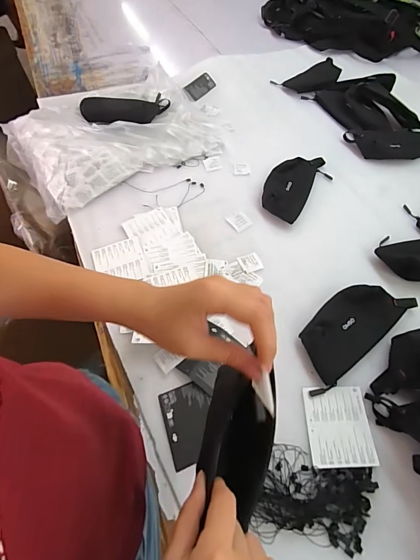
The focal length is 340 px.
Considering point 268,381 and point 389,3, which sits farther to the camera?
point 389,3

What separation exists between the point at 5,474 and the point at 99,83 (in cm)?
105.3

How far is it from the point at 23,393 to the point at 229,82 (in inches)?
38.74

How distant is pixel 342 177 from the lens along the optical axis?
0.75 metres

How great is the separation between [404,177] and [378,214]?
0.16 meters

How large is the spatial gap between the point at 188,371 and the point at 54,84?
948 mm

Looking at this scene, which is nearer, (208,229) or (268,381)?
(268,381)

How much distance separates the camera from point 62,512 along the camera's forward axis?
283 mm

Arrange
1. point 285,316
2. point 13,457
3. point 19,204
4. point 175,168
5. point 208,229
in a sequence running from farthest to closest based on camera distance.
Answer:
point 19,204, point 175,168, point 208,229, point 285,316, point 13,457

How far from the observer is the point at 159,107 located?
84.1 centimetres

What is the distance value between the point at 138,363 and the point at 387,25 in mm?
1311

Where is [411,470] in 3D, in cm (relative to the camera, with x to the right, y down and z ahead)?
(27.2, 24.5, 48.2)

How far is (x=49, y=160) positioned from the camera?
0.72m

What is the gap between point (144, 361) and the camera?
0.57 metres

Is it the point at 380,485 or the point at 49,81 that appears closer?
the point at 380,485

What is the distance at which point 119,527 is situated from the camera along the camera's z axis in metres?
0.32

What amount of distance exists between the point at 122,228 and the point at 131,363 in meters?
0.27

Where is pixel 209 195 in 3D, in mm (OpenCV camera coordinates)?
(2, -196, 728)

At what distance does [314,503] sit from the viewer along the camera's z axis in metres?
0.47

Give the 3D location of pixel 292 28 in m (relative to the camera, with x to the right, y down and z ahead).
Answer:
(0.317, -0.980, 1.116)

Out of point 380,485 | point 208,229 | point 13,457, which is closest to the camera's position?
point 13,457

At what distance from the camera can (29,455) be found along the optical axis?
10.74 inches

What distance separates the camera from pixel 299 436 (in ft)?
1.69
